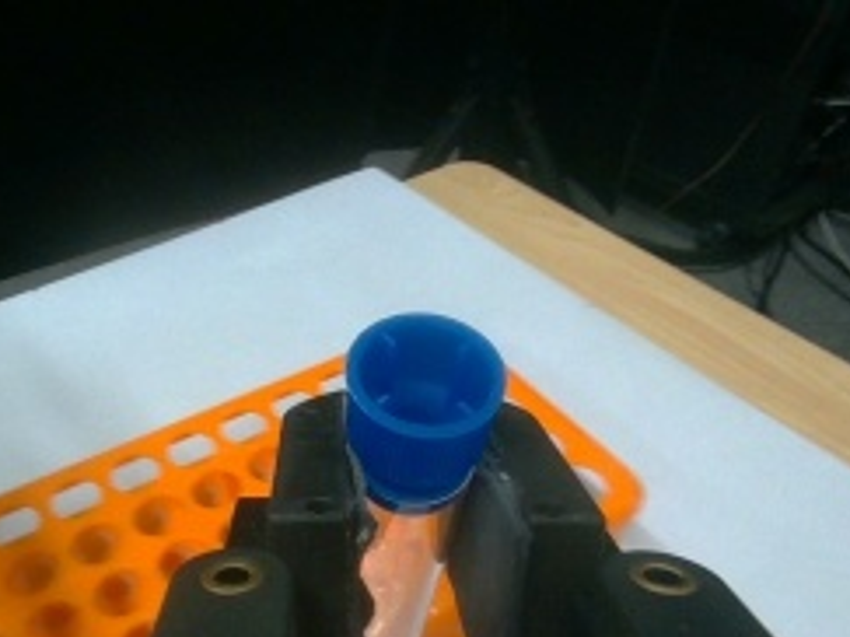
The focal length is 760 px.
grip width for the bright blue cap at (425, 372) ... 13 mm.
